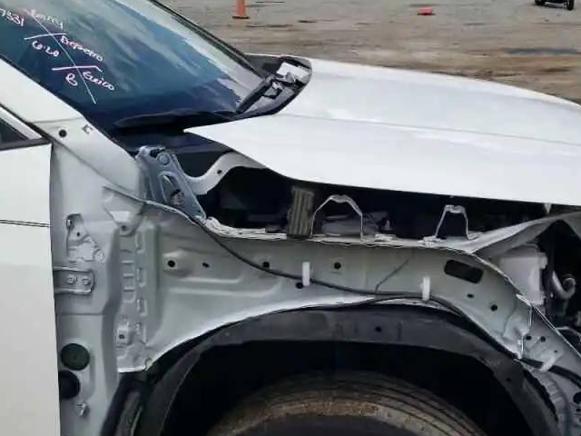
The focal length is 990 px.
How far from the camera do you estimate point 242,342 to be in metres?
2.32

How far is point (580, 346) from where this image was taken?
2.50 meters

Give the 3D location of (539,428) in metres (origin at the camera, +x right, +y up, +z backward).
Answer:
(0.59, -0.50, -2.29)

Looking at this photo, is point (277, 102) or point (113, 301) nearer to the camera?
point (113, 301)

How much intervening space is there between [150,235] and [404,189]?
0.60 metres

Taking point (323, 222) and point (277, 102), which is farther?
point (277, 102)

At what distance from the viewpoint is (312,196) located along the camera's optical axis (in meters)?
2.35

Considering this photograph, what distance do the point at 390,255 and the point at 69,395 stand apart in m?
0.82

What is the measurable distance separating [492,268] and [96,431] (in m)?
1.02

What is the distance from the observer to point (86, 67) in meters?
2.77

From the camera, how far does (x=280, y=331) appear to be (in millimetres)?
2315

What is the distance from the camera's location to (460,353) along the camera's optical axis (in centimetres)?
226

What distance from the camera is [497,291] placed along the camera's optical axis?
7.65ft

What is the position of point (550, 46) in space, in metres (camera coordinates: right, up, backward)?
(4.67, 3.08, -17.73)

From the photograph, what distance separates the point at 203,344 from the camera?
2.34 meters

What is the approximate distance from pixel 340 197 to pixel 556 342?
0.64 metres

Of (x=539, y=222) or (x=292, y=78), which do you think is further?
(x=292, y=78)

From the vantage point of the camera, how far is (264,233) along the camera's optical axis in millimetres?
2351

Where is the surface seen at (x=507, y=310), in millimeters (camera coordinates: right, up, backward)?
(522, -220, -2341)

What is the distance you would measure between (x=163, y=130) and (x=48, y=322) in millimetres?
664

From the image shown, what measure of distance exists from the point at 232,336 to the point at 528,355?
2.35 ft
